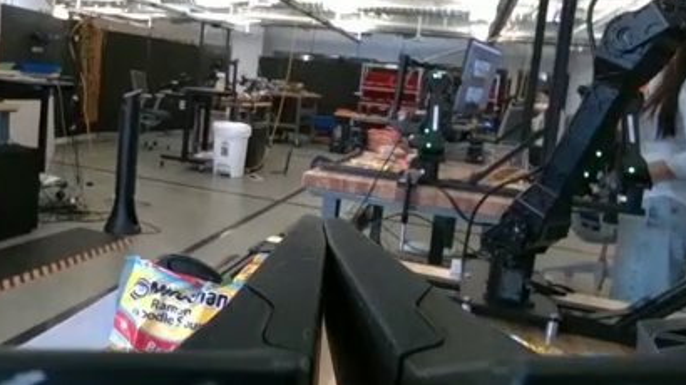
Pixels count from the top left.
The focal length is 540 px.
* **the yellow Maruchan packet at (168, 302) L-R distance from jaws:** 10.4cm left.
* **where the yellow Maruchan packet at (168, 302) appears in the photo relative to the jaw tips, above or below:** Below.
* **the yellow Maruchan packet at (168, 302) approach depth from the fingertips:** 28.9cm.
